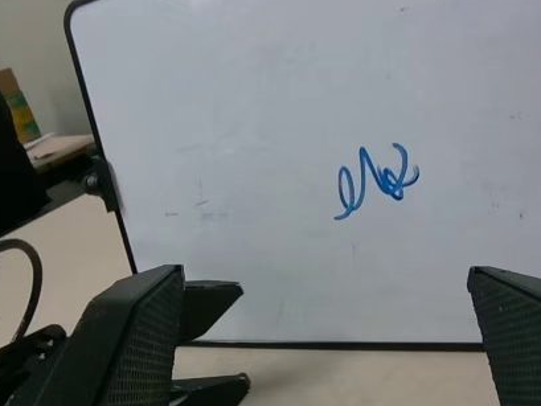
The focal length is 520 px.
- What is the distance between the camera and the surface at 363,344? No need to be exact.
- About 274 millimetres.
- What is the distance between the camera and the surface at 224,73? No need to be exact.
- About 257 millimetres.
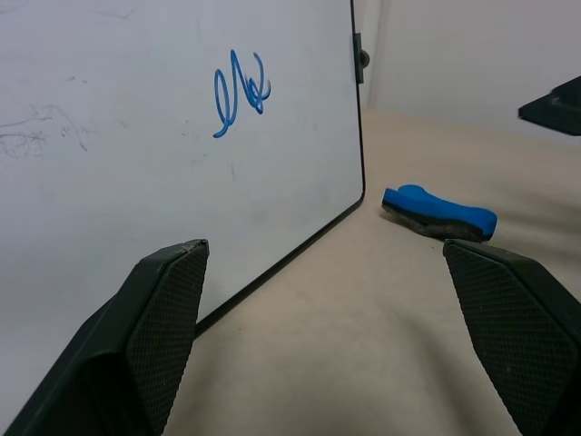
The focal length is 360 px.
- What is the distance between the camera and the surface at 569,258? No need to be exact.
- About 220 millimetres.
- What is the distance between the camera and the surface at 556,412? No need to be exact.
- About 65 millimetres.
